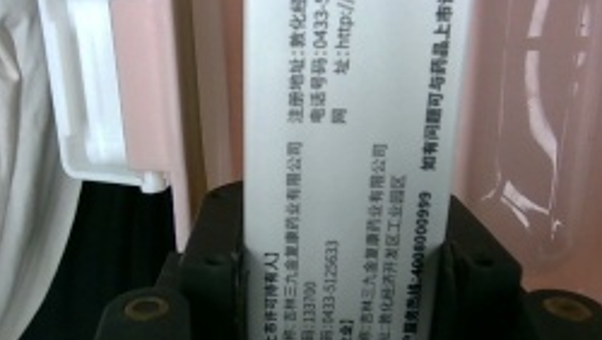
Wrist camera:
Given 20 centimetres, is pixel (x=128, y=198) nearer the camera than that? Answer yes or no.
no
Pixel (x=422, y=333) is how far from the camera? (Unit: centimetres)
8.5 centimetres.
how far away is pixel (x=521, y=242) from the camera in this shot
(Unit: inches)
I'd estimate 9.4 inches.
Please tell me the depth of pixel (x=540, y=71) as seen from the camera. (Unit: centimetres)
About 22.0 centimetres from the camera.
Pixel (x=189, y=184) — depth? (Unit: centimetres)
9.2 centimetres from the camera.
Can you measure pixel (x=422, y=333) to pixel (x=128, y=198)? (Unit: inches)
It comes to 10.5 inches.
